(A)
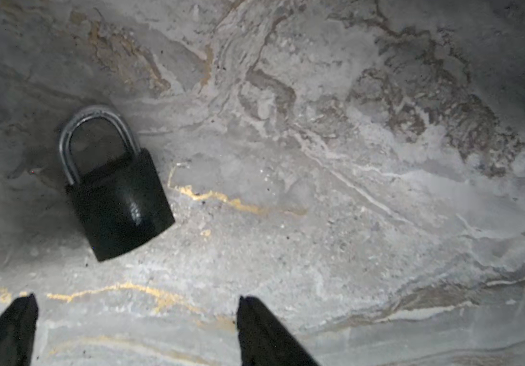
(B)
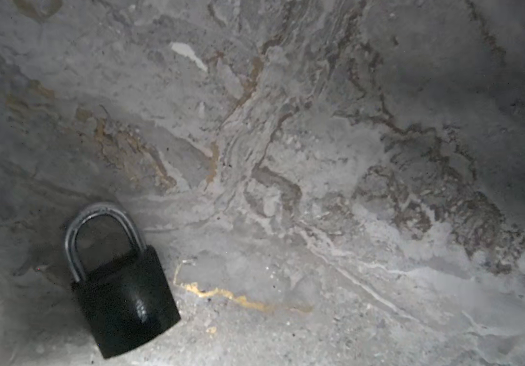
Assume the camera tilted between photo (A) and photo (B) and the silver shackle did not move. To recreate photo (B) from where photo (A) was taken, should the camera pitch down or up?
up
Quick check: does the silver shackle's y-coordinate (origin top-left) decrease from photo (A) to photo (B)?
no
